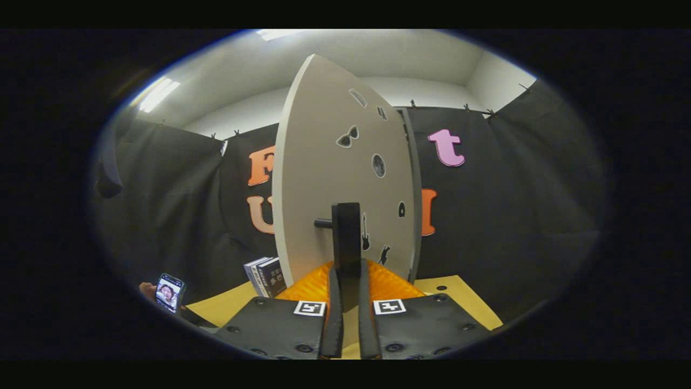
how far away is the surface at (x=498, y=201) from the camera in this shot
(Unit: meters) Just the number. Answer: 0.77
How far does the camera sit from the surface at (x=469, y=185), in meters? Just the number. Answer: 0.83
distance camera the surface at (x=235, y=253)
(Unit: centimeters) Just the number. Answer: 109
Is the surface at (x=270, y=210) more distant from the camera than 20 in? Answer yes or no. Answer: Yes.
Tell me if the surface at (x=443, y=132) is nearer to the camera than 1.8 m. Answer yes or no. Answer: Yes.
